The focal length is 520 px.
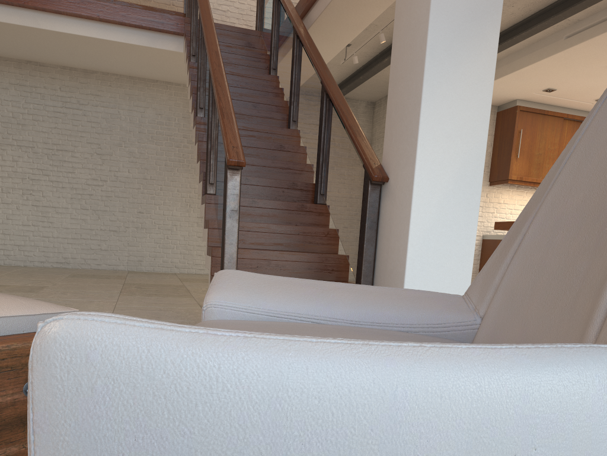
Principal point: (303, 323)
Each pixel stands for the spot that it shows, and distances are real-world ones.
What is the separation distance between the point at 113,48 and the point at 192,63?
66.9 inches

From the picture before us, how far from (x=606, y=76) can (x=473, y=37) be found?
178 inches

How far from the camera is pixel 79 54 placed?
268 inches

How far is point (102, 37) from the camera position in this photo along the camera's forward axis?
6.21m

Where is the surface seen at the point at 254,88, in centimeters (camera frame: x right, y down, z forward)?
(-52, -252, 553)

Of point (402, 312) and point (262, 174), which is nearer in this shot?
point (402, 312)

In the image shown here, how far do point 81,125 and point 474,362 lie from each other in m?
8.37

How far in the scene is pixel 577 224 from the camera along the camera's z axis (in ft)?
2.98

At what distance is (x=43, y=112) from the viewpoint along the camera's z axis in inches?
290

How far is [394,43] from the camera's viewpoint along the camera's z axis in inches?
124

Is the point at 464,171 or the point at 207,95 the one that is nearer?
the point at 464,171

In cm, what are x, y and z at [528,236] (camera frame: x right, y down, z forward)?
(46, -18, 106)

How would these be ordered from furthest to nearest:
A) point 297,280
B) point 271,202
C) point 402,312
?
point 271,202 > point 297,280 > point 402,312

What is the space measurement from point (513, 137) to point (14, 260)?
7.45 m

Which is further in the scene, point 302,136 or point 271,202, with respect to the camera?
point 302,136

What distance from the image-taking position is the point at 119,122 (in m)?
7.67

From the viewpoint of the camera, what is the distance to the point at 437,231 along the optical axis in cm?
299

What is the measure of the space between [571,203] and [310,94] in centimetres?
403

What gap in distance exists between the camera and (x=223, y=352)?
16.9 inches

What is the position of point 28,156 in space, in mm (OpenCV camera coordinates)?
(-3938, -2405, 7407)

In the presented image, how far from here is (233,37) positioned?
651cm

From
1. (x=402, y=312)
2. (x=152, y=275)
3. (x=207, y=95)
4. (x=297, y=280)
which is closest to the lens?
(x=402, y=312)

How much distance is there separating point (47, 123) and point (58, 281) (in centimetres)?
294
